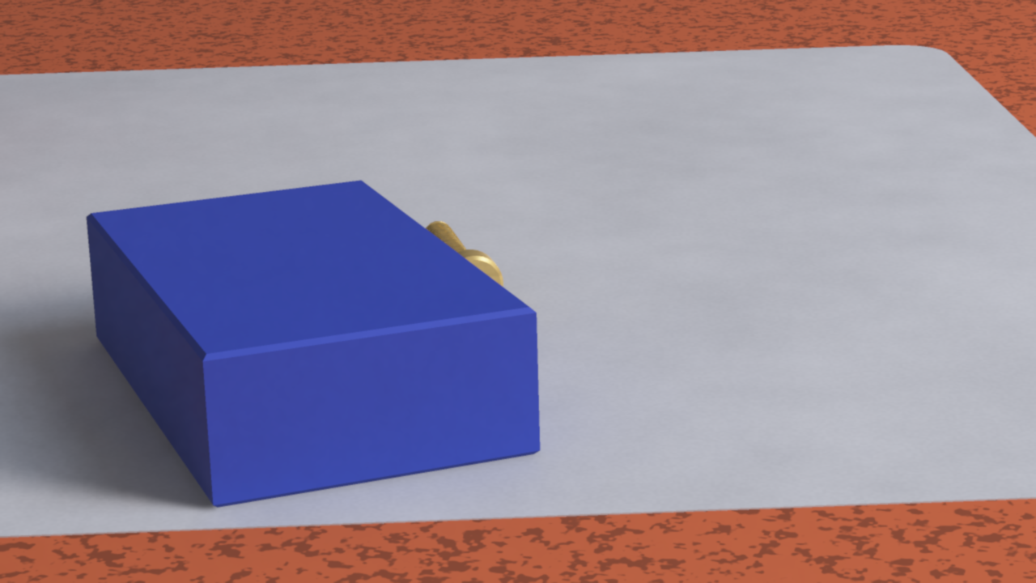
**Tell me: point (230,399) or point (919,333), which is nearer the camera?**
point (230,399)

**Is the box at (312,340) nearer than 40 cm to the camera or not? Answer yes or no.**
yes

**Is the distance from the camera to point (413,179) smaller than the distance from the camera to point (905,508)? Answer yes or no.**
no

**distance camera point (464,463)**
~35.7 cm

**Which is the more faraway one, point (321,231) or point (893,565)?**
point (321,231)

